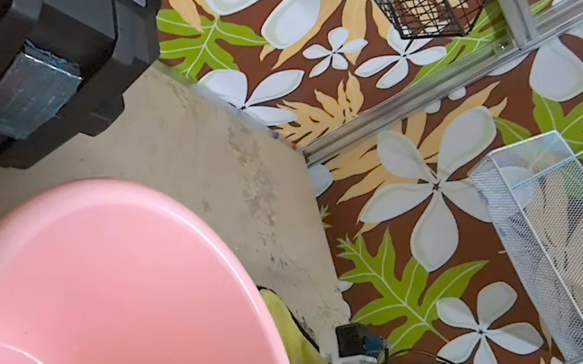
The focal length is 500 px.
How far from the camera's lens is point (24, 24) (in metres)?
0.26

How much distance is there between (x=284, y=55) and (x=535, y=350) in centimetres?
54.4

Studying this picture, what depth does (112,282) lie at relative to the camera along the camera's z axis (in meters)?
0.28

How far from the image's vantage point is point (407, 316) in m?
0.90

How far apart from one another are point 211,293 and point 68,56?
0.544ft

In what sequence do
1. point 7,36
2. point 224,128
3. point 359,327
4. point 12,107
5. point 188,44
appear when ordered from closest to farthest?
point 7,36 → point 12,107 → point 359,327 → point 188,44 → point 224,128

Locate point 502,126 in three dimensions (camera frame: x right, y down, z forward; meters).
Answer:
(0.328, -0.078, 0.902)

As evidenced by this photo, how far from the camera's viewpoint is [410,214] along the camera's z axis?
0.94 m

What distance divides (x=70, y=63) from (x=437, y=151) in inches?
29.56

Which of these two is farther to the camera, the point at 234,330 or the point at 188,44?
the point at 188,44

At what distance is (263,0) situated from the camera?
27.00 inches

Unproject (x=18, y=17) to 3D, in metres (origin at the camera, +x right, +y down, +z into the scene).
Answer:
(-0.149, -0.085, 0.257)

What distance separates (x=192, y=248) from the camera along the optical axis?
10.99 inches

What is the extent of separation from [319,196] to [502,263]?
1.159ft

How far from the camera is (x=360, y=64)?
869 millimetres

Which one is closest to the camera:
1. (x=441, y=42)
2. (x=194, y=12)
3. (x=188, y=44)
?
(x=194, y=12)

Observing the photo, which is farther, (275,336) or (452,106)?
(452,106)

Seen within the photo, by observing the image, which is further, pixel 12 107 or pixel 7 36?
pixel 12 107

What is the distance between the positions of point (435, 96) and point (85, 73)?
750mm

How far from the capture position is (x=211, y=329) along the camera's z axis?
0.30m

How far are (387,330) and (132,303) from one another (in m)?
0.69

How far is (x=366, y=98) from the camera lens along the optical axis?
96.2cm

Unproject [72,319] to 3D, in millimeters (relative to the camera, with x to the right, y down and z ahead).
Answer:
(-141, 83, 296)
